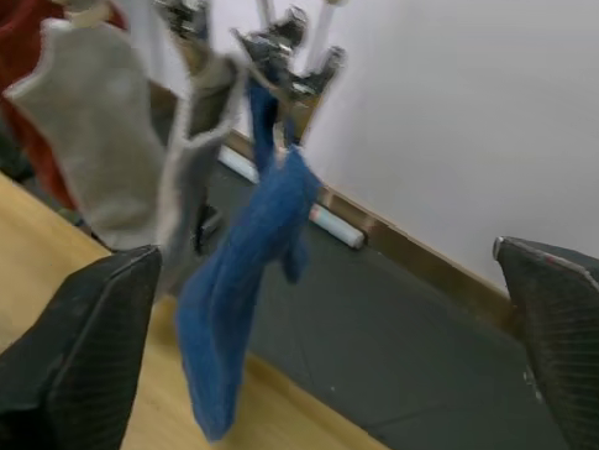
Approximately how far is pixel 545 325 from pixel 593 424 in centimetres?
1.9

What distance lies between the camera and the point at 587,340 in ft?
0.244

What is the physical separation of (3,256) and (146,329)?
358 mm

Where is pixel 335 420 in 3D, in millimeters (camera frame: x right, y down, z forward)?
(24, 131, 328)

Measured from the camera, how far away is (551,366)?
8.5cm

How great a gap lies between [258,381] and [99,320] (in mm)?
284

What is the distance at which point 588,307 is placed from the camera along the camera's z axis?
0.074m

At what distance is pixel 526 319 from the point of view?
3.83 inches

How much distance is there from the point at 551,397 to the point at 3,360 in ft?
0.288

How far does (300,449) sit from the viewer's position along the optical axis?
31.2 cm

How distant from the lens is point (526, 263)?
0.094 metres

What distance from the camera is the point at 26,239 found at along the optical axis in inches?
15.71

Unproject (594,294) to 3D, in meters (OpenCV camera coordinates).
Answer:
(0.045, 0.011, 0.073)

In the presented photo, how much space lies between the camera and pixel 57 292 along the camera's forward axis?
0.078 metres

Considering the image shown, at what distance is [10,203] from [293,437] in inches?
12.48

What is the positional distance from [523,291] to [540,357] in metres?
0.013

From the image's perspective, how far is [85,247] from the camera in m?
0.400

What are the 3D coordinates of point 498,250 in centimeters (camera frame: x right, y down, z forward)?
(4.3, 0.6, 10.6)
